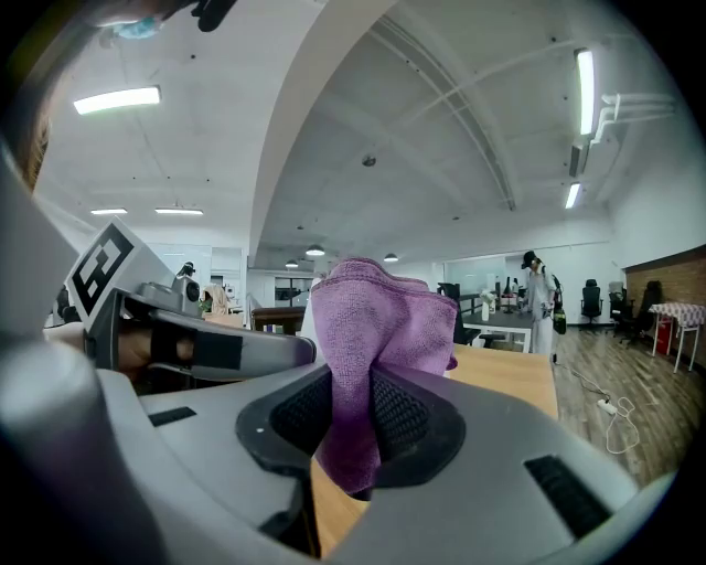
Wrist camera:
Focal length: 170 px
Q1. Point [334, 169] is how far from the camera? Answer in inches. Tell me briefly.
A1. Point [334, 169] sits 124.5 inches from the camera.

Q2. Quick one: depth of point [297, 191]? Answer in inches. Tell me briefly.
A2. Point [297, 191] appears at a camera distance of 152.6 inches.

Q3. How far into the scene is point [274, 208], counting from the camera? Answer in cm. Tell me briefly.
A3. From the viewpoint of this photo, point [274, 208] is 459.3 centimetres away.

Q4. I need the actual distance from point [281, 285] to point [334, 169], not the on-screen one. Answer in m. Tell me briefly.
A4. Straight-line distance, point [281, 285] to point [334, 169]: 6.242 metres.

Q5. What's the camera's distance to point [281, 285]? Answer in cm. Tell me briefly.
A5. Along the camera's viewing axis, point [281, 285] is 792.9 centimetres out.

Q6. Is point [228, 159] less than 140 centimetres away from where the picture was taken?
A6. no

